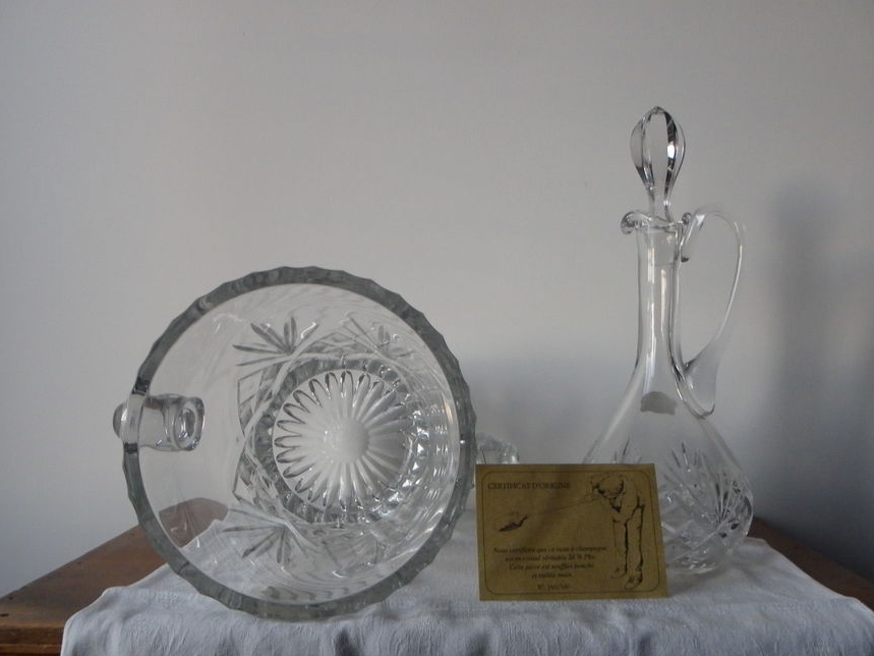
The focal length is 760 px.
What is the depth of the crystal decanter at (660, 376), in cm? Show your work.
Endpoints: (654, 106), (672, 570)
Actual size ≈ 33.7 cm
Apparent size = √((672 − 654)² + (570 − 106)²) = 464 px
Depth = focal length × actual size ÷ apparent size = 760 × 33.7 ÷ 464 = 55.2 cm
